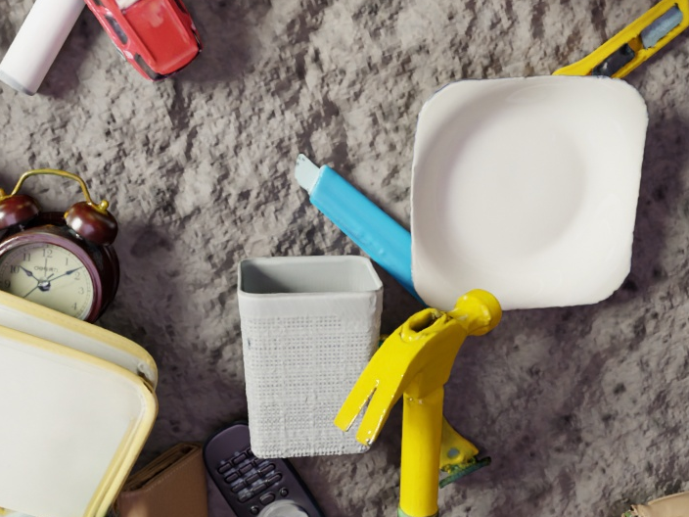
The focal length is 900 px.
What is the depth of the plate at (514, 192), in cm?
61.4
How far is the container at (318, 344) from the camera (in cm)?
59.5
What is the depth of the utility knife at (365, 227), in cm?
62.3
